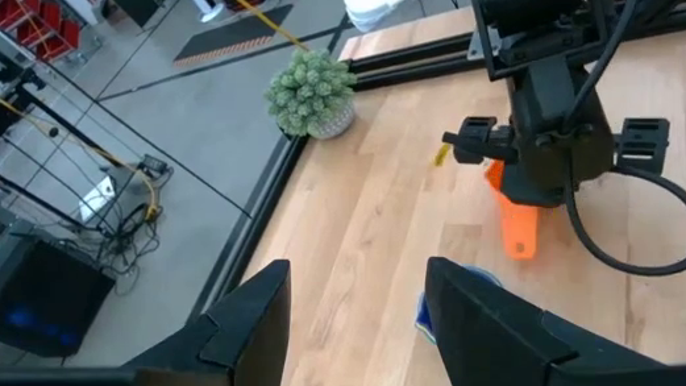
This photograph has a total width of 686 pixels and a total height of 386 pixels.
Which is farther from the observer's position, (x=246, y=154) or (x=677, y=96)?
(x=246, y=154)

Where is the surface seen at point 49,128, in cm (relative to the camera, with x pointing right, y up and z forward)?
(-181.0, 39.8, 253.9)

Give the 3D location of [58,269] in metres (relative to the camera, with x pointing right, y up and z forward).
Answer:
(-1.525, -0.409, 2.187)

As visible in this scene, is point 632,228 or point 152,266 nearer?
point 632,228

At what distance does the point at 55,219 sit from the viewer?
2782mm

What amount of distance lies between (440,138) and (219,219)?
1888 mm

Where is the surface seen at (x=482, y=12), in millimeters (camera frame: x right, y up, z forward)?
(98, 127, 307)

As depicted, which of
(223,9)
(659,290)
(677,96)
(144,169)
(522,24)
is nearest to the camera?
(522,24)

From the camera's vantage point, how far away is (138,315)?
2142 millimetres

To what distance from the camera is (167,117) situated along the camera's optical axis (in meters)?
3.465

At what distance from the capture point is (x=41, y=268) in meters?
2.121

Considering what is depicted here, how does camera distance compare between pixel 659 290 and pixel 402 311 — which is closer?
pixel 659 290

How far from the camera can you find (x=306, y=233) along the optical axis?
2.110 feet

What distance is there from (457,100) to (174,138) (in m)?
2.906

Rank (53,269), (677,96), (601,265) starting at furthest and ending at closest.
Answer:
(53,269)
(677,96)
(601,265)

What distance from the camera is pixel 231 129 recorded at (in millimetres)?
2806

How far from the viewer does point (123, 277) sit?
2438 millimetres

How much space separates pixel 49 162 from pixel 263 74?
1.979 meters

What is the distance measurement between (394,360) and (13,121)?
2.792 metres

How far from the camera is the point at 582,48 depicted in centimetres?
29.5

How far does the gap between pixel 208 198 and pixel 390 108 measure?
6.517 ft

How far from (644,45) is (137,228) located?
8.943 ft

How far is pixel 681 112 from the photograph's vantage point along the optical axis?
475 millimetres
